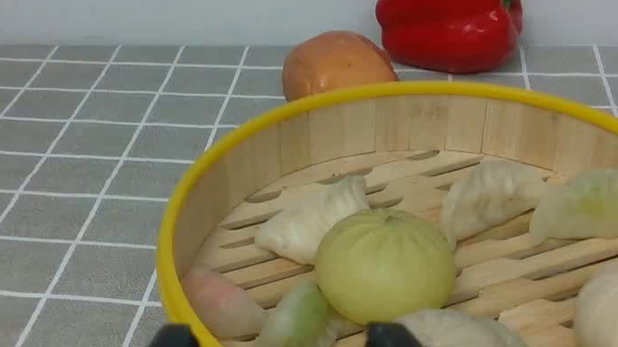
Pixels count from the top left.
### Tell me the distance from the camera to the spot at (500,57).
(A) 37.3in (B) 20.5in
(B) 20.5in

### Which is more close to camera, the spot at (470,300) or the spot at (110,0)?
(A) the spot at (110,0) (B) the spot at (470,300)
(B) the spot at (470,300)

### How far back from the lens is the spot at (37,91)?
(A) 5.4in (B) 42.1in (C) 21.2in (D) 10.7in
(C) 21.2in

### Depth reading at the spot at (200,80)?
(A) 39.6in (B) 21.5in
(B) 21.5in

